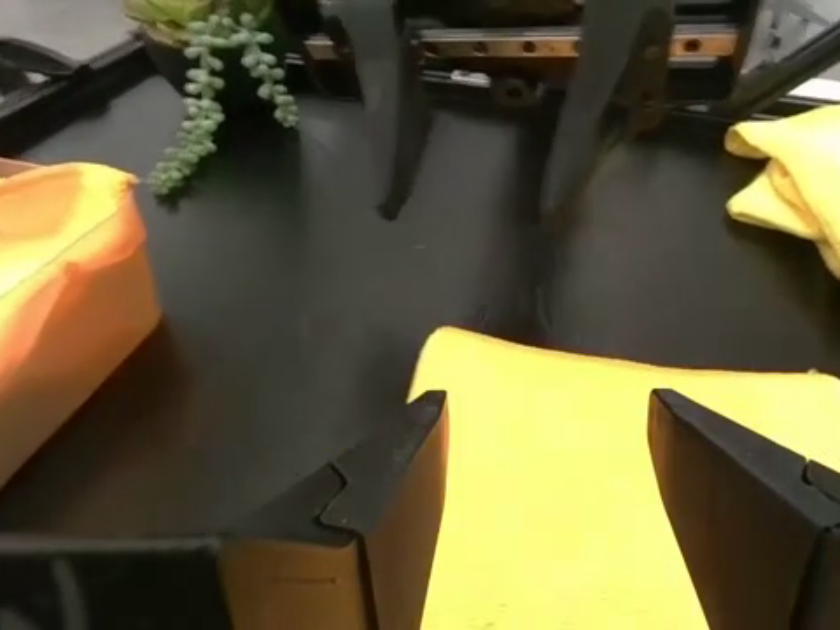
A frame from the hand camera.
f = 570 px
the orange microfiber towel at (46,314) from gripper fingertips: 8.2 in
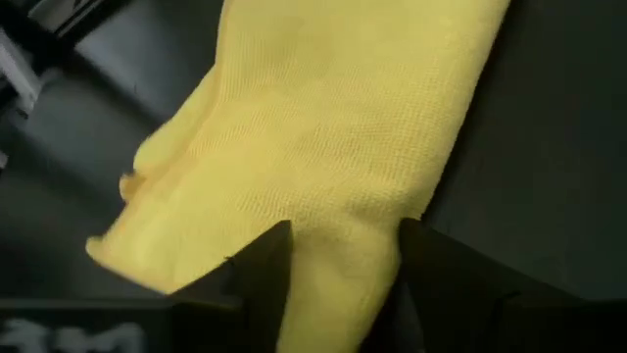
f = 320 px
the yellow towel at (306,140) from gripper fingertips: 1.7 in
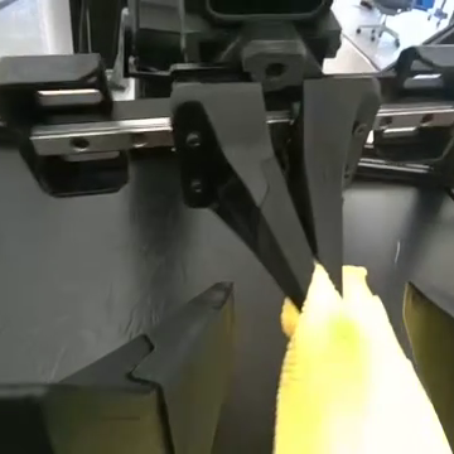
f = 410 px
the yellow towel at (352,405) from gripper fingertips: 1.0 in
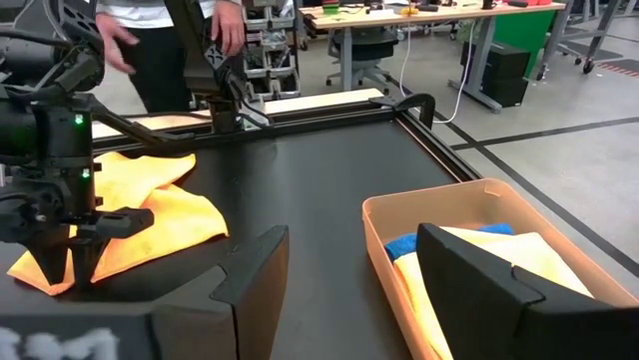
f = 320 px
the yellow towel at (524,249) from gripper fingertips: 11.4 in
